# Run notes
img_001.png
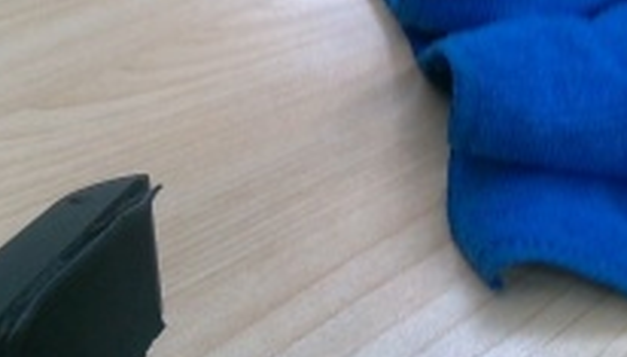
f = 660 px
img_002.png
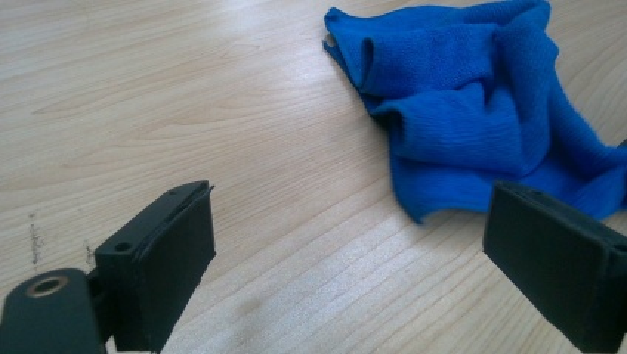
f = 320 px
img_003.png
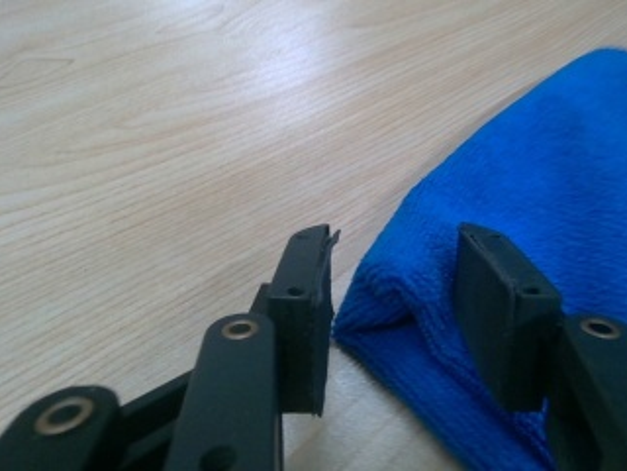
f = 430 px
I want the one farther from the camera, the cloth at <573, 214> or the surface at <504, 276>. The cloth at <573, 214>
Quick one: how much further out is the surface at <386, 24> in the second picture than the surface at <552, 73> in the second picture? 0.098m
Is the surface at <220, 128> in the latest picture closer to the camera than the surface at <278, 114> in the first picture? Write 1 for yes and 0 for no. 1
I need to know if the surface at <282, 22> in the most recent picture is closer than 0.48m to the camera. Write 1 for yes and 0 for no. 1
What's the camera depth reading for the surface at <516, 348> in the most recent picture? 0.070m
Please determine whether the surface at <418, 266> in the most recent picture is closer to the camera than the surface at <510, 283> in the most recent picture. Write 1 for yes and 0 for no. 0
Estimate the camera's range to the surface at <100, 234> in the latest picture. 0.141m
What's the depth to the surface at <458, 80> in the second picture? 0.191m
